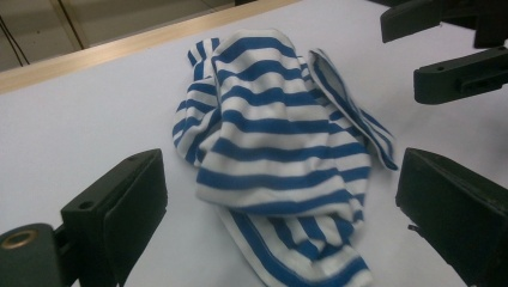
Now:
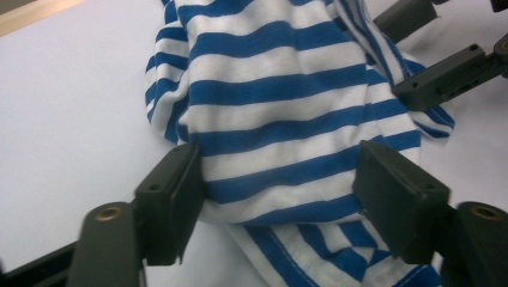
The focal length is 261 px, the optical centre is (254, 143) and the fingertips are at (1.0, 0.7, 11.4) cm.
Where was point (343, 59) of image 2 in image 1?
[313, 115]
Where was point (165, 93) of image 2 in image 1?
[192, 127]
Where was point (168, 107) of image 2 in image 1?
[191, 136]
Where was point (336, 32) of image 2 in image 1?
[309, 98]
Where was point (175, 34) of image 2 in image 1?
[202, 88]
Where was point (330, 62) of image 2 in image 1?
[304, 116]
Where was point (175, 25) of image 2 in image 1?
[203, 82]
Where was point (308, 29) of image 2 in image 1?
[293, 94]
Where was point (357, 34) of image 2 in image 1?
[329, 98]
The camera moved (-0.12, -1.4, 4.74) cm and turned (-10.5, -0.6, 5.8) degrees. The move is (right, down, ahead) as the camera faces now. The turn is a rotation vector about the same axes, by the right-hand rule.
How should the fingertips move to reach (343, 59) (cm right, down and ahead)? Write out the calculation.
Match in image 1: (313, 115)
Lens distortion: small
Corrected for the turn = (313, 115) rotated by (10.5, 0.6, -5.8) degrees = (313, 59)
Disparity in x = 313 - 343 = -30 px
Pixels from centre = 313 - 254 = 59 px
Depth = (focal length * move right - pixels from centre * move ahead) / disparity = (261 * (-0.12) - 59 * 4.74) / (-30) = (-31.32 - 279.66) / (-30) = -310.98 / (-30) = 10.4 cm
Right of the camera = (x - centre x) * depth / focal length = (343 - 254) * 10.4 / 261 = 3.5 cm
Down from the camera = (y - centre y) * depth / focal length = (59 - 143) * 10.4 / 261 = -3.3 cm
Offset = (right, down, depth) - fingertips = (3.5, -3.3, 10.4) - (1.0, 0.7, 11.4) = (2.5, -4.0, -1.0) cm
Would the fingertips close on that exact spot? no
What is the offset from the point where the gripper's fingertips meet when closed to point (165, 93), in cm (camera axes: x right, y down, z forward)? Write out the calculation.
Match in image 1: (192, 127)
Lens distortion: small
Corrected for the turn = (192, 127) rotated by (10.5, 0.6, -5.8) degrees = (189, 85)
Disparity in x = 189 - 165 = 24 px
Pixels from centre = 189 - 254 = -65 px
Depth = (focal length * move right - pixels from centre * move ahead) / disparity = (261 * (-0.12) - (-65) * 4.74) / 24 = (-31.32 - (-308.1)) / 24 = 276.78 / 24 = 11.5 cm
Right of the camera = (x - centre x) * depth / focal length = (165 - 254) * 11.5 / 261 = -3.9 cm
Down from the camera = (y - centre y) * depth / focal length = (93 - 143) * 11.5 / 261 = -2.2 cm
Offset = (right, down, depth) - fingertips = (-3.9, -2.2, 11.5) - (1.0, 0.7, 11.4) = (-4.9, -2.9, 0.1) cm
Would the fingertips close on that exact spot? no
